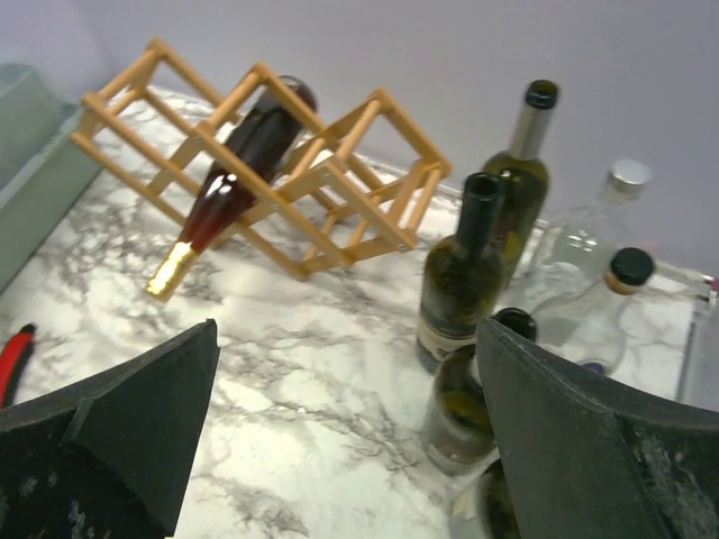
Query: Scanning this photo from top to bottom, which do you reach first, the labelled bottle seen at (457, 435) or the olive-green wine bottle seen at (522, 173)? Answer in JSON.
Result: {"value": "the olive-green wine bottle"}
Query: If this image were displayed mirrored, would the olive-green wine bottle seen at (522, 173) show up on the left or right half? Answer in JSON.
Result: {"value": "left"}
